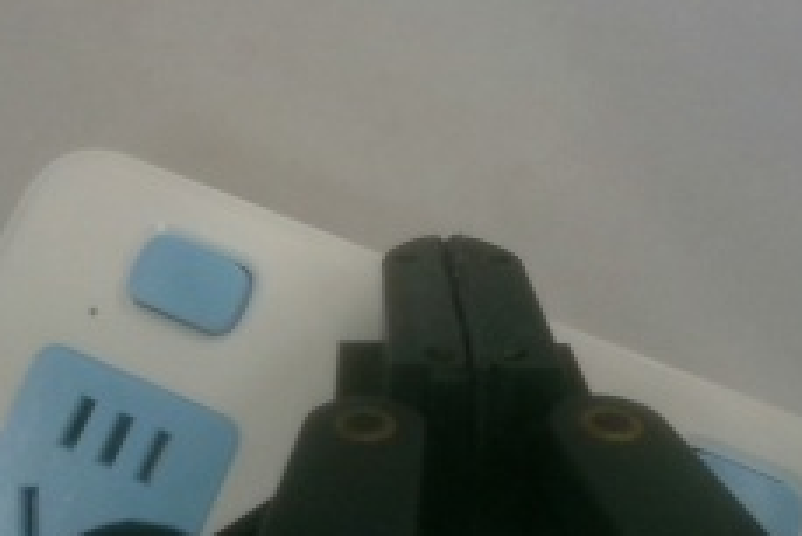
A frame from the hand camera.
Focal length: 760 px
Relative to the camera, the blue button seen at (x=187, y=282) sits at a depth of 116 millimeters.
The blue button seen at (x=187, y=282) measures 12 millimeters across.
